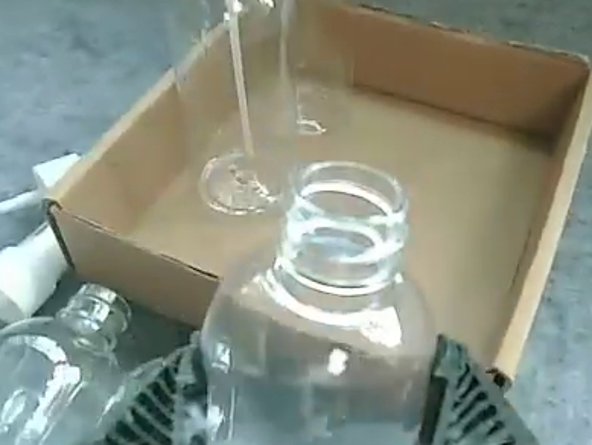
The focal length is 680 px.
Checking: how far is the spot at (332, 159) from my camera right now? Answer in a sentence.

It's 29.4 centimeters away.

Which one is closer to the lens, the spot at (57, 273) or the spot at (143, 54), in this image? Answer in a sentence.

The spot at (57, 273) is in front.

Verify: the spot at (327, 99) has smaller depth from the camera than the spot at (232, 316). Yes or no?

No

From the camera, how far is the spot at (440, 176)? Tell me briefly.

28.6 centimeters or so.

